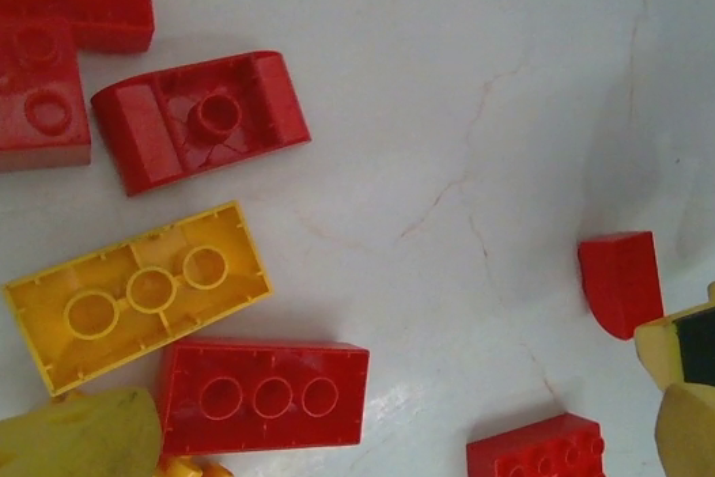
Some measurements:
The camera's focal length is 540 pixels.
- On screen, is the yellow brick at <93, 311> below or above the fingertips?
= above
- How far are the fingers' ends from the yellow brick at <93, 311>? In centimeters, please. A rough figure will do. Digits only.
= 10
